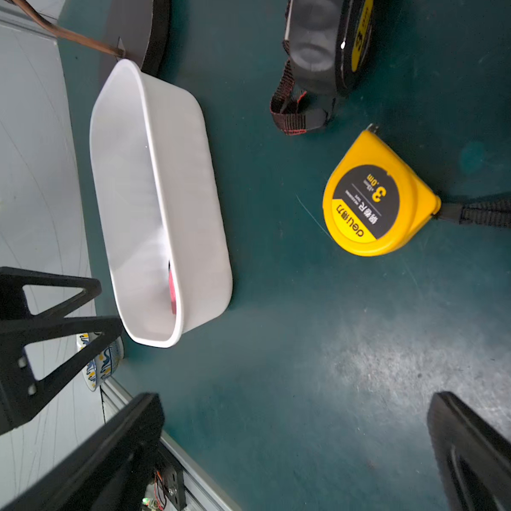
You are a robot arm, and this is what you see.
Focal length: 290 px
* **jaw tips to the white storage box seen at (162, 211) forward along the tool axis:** 15 cm
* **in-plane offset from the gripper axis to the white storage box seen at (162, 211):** 10 cm to the left, 1 cm up
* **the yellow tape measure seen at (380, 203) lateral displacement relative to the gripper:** 5 cm to the right
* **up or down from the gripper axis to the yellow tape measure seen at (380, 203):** up
